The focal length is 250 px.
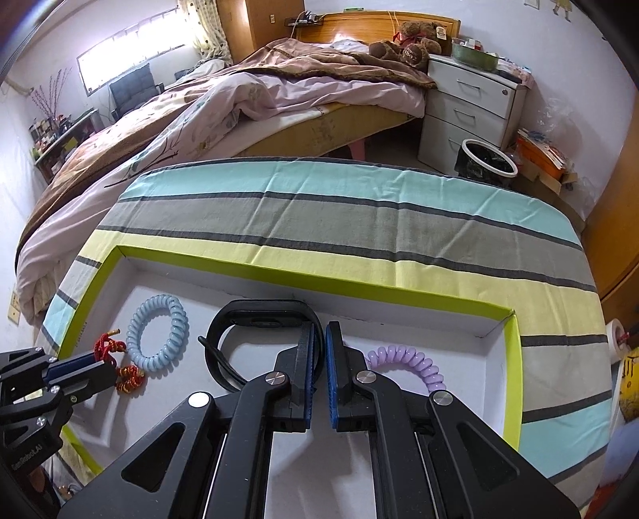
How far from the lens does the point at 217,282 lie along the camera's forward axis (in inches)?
5.68

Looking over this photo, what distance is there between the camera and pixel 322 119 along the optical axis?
26.94 inches

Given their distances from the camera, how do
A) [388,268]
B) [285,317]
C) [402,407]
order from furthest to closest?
1. [388,268]
2. [285,317]
3. [402,407]

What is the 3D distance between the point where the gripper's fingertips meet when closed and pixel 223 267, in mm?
66

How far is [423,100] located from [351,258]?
1.06 m

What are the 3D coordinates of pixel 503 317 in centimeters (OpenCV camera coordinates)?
(9.7, 2.6, 9.9)

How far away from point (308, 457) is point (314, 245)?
0.441 feet

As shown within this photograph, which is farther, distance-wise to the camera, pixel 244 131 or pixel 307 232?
pixel 244 131

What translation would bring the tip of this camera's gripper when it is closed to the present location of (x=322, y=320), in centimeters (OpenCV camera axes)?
(0.1, -0.7, 0.6)

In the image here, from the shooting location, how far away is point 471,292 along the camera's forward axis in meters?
0.14

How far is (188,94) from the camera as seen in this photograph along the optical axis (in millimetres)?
931

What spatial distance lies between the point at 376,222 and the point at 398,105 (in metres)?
0.88

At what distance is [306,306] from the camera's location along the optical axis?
0.414 ft

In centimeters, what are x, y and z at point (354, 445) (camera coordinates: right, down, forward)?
(1.8, 8.7, 9.6)

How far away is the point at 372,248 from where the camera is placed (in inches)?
6.60

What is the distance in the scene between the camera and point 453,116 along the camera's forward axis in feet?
2.60

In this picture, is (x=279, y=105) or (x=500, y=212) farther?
(x=279, y=105)

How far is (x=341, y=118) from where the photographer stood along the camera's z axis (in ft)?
2.37

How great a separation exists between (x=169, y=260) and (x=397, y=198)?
0.18m

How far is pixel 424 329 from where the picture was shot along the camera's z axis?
123mm

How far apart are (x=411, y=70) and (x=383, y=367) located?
1.17m

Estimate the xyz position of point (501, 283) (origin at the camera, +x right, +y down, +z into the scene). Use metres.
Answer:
(0.132, 0.011, 0.140)

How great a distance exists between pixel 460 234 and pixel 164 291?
230 mm

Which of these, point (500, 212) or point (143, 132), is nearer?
point (500, 212)

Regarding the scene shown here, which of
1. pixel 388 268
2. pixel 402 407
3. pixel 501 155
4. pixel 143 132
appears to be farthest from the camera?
pixel 501 155

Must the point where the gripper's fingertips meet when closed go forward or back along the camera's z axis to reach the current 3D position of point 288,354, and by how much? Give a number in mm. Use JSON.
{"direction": "back", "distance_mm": 34}

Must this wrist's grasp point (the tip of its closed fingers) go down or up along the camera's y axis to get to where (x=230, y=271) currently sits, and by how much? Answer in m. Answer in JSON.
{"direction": "up", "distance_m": 0.034}
